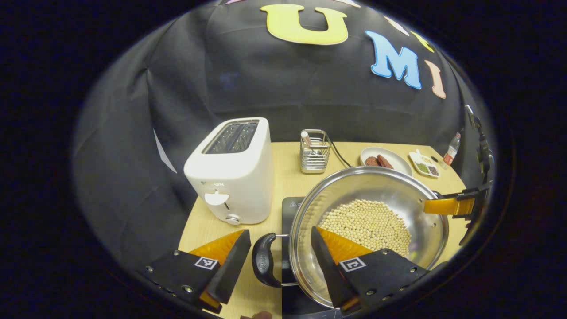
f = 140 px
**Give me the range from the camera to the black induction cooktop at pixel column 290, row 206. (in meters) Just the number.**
0.260

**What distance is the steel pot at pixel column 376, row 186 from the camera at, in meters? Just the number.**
0.235

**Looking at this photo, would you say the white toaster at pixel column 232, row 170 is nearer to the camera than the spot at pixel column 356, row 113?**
Yes.

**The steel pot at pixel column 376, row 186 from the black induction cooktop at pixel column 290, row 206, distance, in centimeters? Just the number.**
17.9

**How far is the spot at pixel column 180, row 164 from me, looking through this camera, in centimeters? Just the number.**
63.1

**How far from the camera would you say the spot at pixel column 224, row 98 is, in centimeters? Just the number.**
46.5

